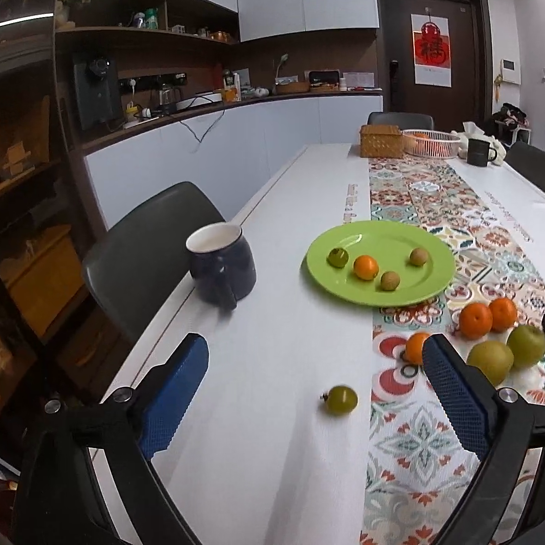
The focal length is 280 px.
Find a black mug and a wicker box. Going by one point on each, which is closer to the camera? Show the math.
Black mug: pixel (221, 262), depth: about 33.2 cm
Wicker box: pixel (378, 141), depth: about 94.2 cm
Depths: 33.2 < 94.2
Closer: black mug
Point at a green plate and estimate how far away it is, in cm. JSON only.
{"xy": [388, 241], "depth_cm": 46.7}
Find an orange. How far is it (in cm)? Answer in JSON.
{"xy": [475, 318], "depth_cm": 27.2}
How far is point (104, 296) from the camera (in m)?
0.324
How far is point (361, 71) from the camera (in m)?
1.877
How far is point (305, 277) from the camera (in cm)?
41.3
